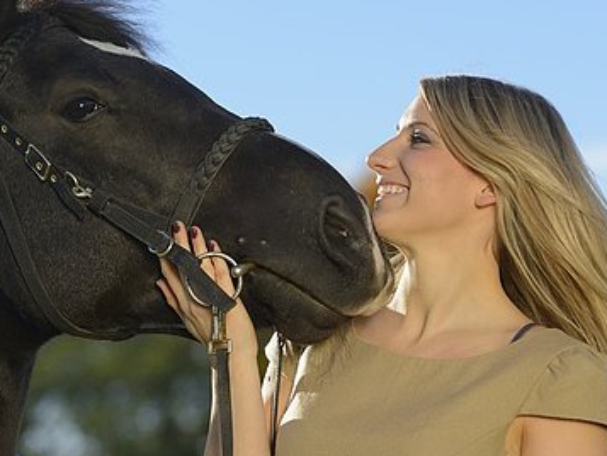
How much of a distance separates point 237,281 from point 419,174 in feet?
2.88

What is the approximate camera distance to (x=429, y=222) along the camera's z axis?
26.0 ft

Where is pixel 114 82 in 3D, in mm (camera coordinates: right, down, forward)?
(-436, -336, 7276)

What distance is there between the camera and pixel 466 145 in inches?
312

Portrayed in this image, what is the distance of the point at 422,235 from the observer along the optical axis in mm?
7979

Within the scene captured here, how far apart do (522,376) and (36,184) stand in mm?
1217

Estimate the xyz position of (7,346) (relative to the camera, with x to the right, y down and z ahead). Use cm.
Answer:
(-68, 27, 720)

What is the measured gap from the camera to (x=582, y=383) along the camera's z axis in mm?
7277

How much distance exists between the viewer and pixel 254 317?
741cm

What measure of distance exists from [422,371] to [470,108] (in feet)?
2.51

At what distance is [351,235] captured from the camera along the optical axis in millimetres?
7107

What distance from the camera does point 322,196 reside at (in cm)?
709

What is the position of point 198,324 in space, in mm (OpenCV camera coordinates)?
(-241, 220, 7211)

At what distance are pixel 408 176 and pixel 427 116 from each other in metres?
0.27

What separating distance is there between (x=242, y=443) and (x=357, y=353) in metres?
0.43

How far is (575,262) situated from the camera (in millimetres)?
8084

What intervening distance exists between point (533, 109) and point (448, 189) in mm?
389

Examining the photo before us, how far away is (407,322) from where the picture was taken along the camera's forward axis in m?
8.13
